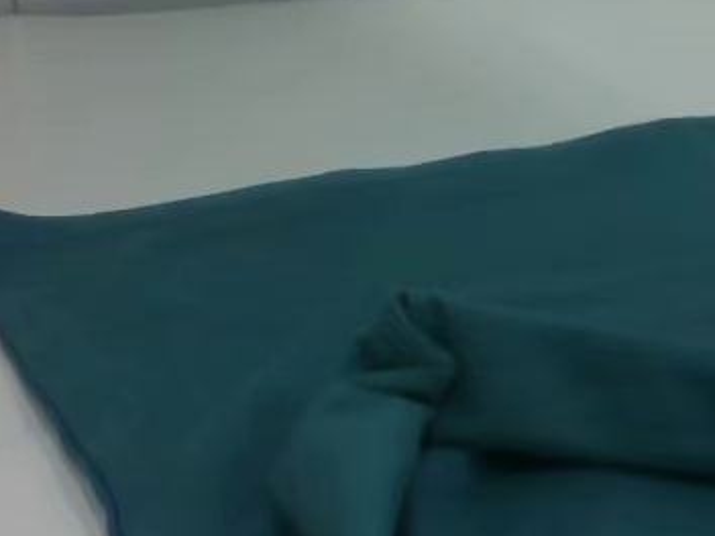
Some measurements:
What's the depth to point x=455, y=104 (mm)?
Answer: Around 695 mm.
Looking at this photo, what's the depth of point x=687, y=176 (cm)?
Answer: Roughly 57.5 cm from the viewpoint.
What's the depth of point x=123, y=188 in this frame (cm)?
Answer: I'd estimate 57.1 cm.
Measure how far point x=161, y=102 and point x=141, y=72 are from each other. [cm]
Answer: ~6.8 cm
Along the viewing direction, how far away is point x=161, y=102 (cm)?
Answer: Around 69.9 cm.
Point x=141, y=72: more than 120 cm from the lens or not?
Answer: No
